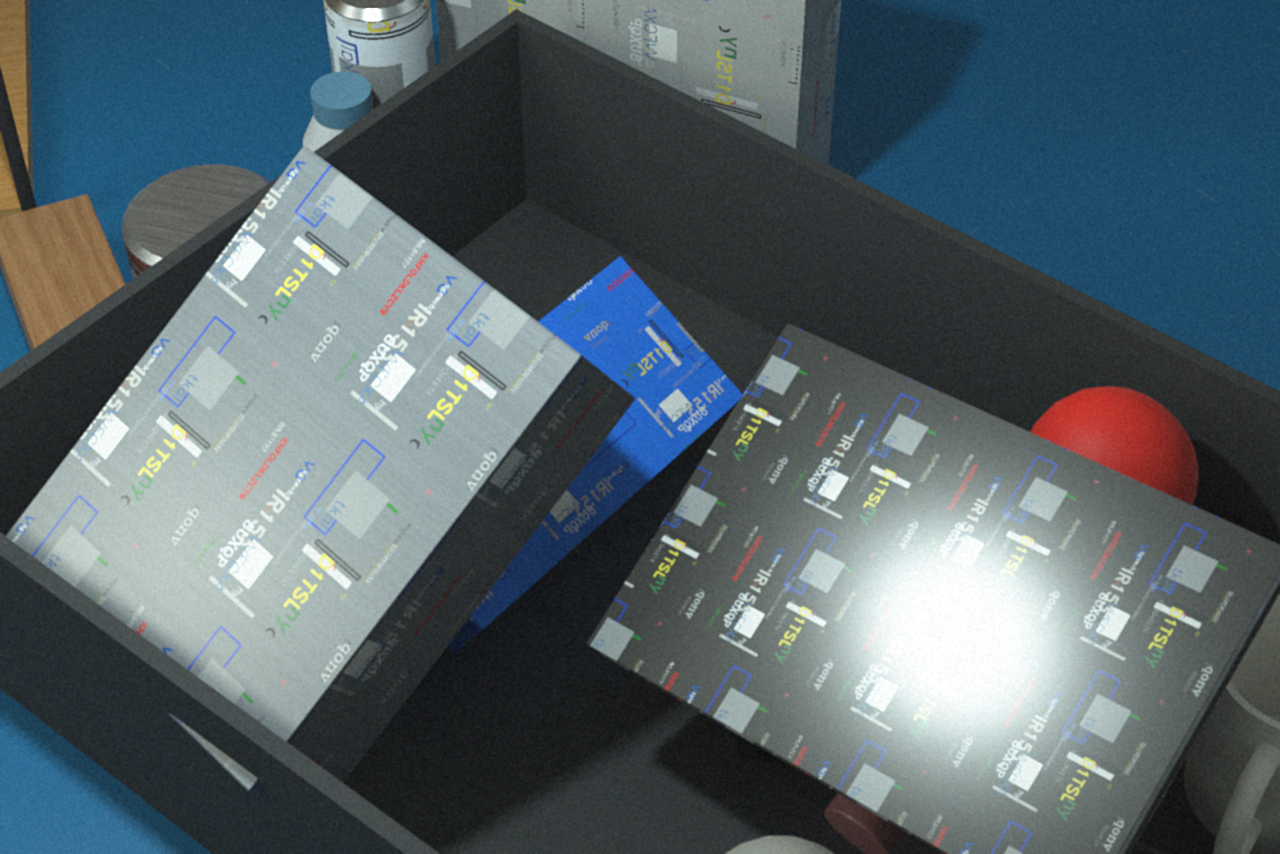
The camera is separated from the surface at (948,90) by 1281 millimetres.
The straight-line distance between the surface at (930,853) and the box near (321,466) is 298 millimetres.
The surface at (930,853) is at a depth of 927 millimetres.
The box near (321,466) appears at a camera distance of 871 millimetres.
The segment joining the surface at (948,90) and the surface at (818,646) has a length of 512 millimetres.
